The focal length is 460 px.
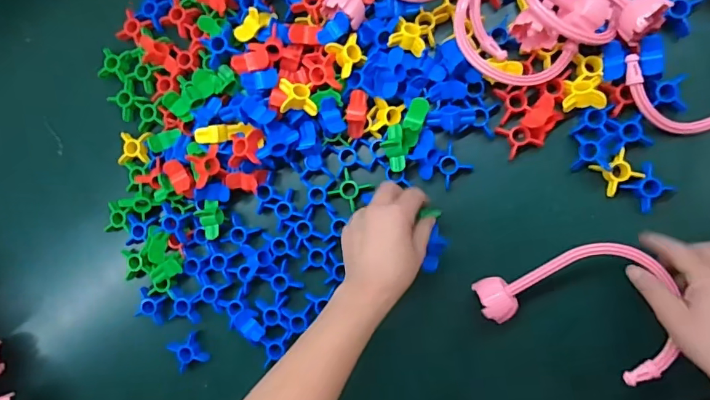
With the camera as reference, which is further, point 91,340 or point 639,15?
point 91,340

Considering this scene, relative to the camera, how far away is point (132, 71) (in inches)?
24.43

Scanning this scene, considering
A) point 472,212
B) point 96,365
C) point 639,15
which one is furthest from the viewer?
point 96,365

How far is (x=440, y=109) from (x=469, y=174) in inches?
3.52

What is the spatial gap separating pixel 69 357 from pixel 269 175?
40.5 cm

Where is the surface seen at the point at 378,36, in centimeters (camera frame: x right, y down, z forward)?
(2.6, -18.6, 53.0)

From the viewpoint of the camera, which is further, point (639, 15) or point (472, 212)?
point (472, 212)

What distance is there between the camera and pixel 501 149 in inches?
21.75

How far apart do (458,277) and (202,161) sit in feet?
1.136

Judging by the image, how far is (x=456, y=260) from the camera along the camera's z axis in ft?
1.927

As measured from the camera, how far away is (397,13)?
54.3 cm

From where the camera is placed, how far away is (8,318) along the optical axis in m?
0.673

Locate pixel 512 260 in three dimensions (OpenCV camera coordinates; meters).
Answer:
(0.195, 0.075, 0.577)

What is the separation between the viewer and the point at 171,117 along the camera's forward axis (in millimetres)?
595

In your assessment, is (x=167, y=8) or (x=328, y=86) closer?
(x=328, y=86)

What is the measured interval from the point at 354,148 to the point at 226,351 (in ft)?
1.045

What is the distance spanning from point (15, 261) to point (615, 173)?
0.807 metres

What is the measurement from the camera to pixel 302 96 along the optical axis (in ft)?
1.723

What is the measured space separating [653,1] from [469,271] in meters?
0.350

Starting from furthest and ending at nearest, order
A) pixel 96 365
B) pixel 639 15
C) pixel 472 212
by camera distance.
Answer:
pixel 96 365
pixel 472 212
pixel 639 15

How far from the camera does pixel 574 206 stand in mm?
542

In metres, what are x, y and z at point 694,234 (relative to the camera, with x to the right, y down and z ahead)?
(0.382, 0.039, 0.523)

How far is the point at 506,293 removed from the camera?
1.660 feet
